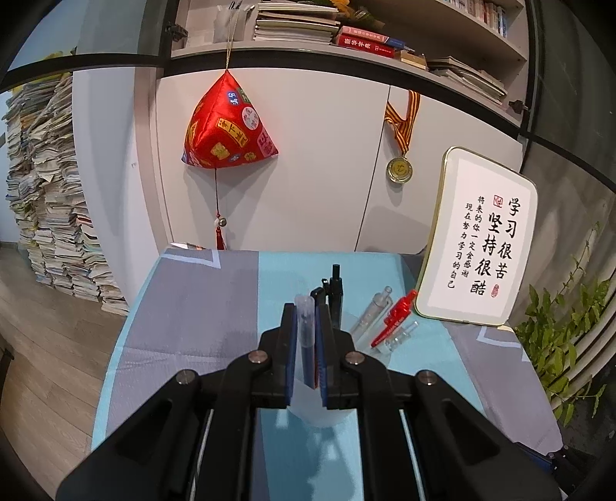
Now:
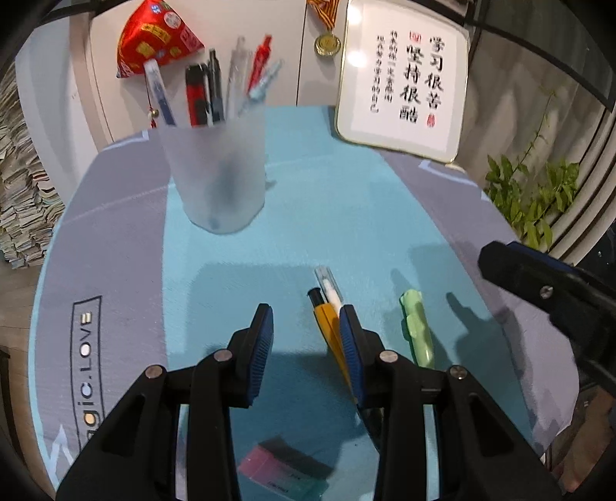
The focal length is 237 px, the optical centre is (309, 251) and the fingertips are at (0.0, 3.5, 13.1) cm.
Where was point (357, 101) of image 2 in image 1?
[438, 278]
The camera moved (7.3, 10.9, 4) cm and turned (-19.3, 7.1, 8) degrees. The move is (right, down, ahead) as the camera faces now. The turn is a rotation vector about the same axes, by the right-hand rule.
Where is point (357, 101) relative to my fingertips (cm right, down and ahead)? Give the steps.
In image 1: (438, 278)
Lens distortion: too large to triangulate
Estimated depth ≈ 25.8 cm
Right of the camera ≈ 6.2 cm
Down from the camera ≈ -19.5 cm
From the fingertips = (right, down, depth) − fingertips = (6.2, -19.5, 25.8) − (0.0, 3.5, 13.1) = (6.2, -23.0, 12.7) cm
Would the fingertips close on that exact spot? no
